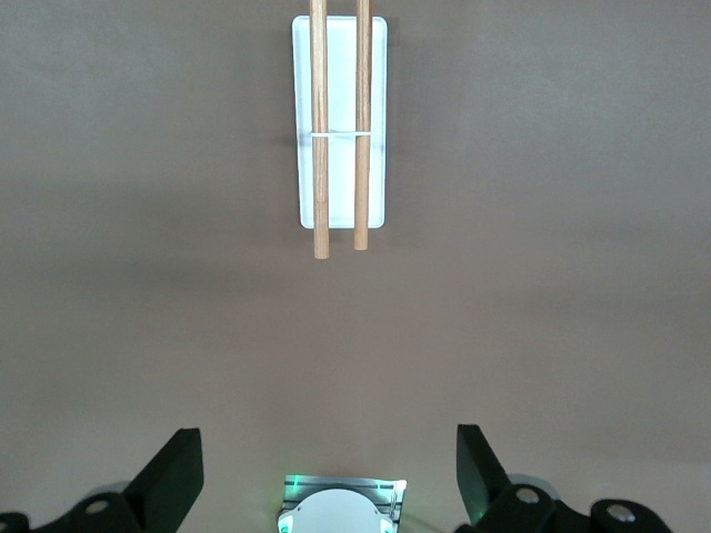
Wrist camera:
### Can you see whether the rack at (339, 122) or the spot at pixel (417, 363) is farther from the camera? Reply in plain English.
Of the pair the rack at (339, 122) and the spot at pixel (417, 363), the one farther out is the spot at pixel (417, 363).

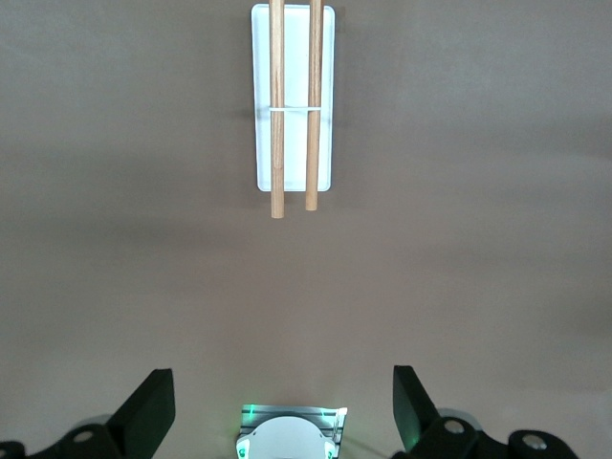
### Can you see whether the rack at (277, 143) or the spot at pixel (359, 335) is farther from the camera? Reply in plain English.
Of the pair the rack at (277, 143) and the spot at pixel (359, 335), the one farther out is the spot at pixel (359, 335).

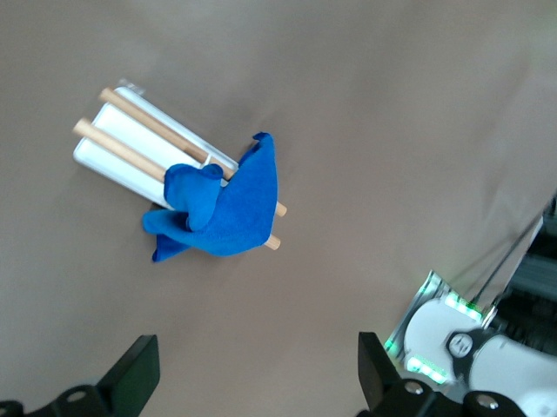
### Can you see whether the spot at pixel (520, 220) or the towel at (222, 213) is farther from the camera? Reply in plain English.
Of the pair the spot at pixel (520, 220) and the towel at (222, 213), the one farther out is the spot at pixel (520, 220).

